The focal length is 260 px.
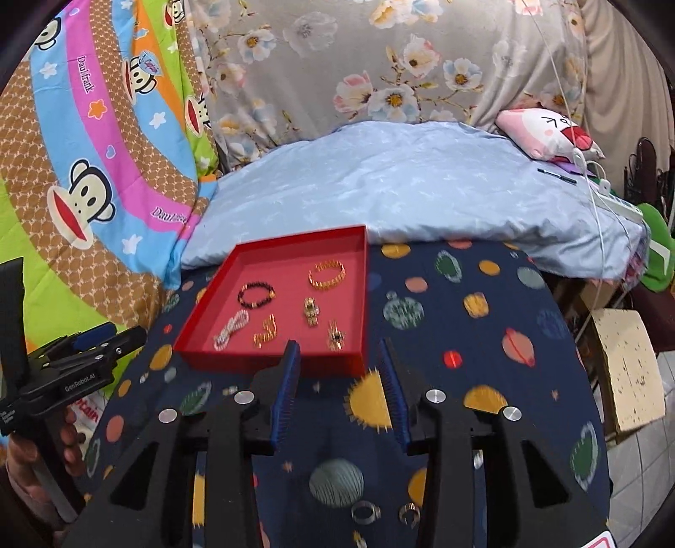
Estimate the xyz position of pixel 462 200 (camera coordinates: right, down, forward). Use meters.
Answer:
(0.244, -0.166, 0.458)

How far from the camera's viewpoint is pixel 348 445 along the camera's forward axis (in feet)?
0.688

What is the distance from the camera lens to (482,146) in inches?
30.03

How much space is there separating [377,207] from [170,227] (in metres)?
0.489

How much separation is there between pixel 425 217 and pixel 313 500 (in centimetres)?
43.4

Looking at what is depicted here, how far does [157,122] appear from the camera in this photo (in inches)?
22.79

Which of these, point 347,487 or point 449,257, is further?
point 449,257

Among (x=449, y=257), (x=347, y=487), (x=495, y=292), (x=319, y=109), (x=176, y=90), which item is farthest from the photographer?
(x=319, y=109)

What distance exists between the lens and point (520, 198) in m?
0.439

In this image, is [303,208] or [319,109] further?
[319,109]

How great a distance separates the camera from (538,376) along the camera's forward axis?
208 millimetres

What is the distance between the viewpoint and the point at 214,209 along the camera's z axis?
2.186ft

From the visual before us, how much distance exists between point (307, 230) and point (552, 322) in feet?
1.383

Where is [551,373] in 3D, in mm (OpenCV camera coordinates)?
(235, 99, 205)

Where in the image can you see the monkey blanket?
(84,126)

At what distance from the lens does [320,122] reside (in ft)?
3.268

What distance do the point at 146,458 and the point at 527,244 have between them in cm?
54.2

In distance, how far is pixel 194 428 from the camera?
0.061 metres
